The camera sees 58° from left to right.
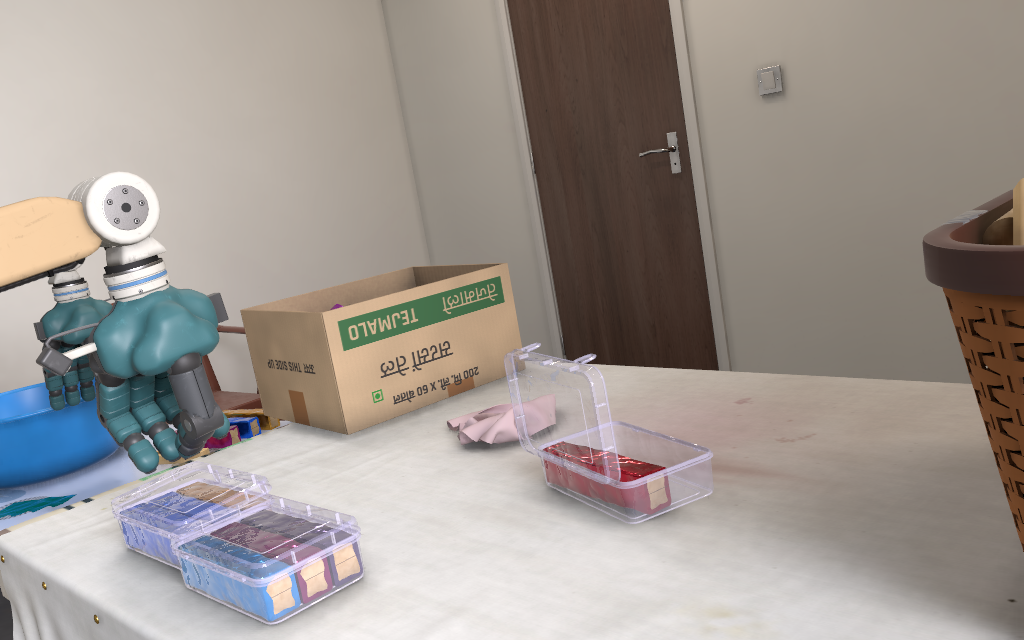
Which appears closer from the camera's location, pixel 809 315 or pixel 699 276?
pixel 809 315

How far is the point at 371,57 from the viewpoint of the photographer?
169.08 inches

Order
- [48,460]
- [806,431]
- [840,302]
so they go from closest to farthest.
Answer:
[806,431], [48,460], [840,302]

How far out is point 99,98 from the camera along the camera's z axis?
3.435 meters

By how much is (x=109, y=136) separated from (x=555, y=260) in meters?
1.827

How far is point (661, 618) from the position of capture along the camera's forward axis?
66.0 cm

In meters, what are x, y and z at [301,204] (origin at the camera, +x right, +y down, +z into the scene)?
(-0.927, -0.509, 4.038)

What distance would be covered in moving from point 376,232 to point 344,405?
10.184 ft

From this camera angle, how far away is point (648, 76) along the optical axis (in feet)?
11.125

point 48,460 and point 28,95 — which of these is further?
point 28,95

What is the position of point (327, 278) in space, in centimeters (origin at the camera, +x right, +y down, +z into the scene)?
(-83.1, -18.7, 413.3)

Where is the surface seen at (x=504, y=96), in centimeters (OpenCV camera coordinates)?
(-3.2, -95.6, 392.2)

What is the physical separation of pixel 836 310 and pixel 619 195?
969 millimetres

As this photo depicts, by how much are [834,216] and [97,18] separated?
2757 mm

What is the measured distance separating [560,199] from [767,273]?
38.74 inches

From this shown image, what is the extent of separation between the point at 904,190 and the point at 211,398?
2.484 meters

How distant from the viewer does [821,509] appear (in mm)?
794

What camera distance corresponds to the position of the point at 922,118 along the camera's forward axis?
2747mm

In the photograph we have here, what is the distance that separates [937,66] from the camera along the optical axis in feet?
8.800

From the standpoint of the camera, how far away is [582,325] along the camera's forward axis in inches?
154.75

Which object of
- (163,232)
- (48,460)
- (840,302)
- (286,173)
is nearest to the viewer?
(48,460)

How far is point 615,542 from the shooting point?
0.800 m

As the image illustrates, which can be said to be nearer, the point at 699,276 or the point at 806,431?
the point at 806,431
